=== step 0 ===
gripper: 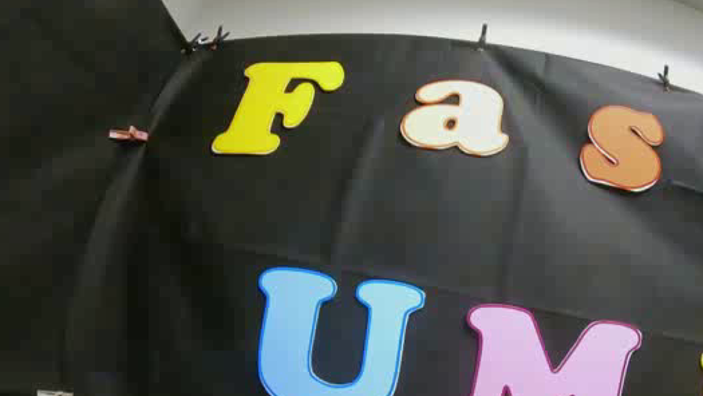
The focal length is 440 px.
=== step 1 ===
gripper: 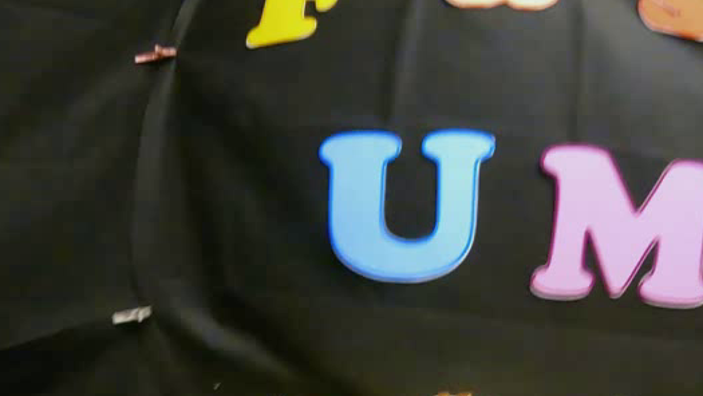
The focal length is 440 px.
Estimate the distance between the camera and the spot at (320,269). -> 908 millimeters
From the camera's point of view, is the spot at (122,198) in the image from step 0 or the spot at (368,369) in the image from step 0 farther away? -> the spot at (122,198) in the image from step 0
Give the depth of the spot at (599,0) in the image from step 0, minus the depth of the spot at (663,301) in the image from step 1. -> 493 millimeters
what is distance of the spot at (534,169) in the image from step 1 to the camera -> 768 millimeters
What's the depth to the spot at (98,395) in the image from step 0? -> 846 millimeters
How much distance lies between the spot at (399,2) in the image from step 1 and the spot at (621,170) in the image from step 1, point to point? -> 616 millimeters
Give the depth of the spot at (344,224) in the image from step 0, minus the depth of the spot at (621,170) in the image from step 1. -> 206 millimeters
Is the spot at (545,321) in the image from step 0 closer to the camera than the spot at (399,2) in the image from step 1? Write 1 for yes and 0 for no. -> 1
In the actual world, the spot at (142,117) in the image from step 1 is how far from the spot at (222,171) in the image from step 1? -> 314 millimeters
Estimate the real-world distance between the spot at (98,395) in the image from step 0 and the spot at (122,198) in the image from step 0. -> 547 millimeters
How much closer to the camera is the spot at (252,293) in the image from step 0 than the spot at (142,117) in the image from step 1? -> 142 millimeters
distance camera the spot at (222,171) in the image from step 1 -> 997 millimeters
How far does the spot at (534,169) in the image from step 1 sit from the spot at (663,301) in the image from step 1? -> 390 millimeters
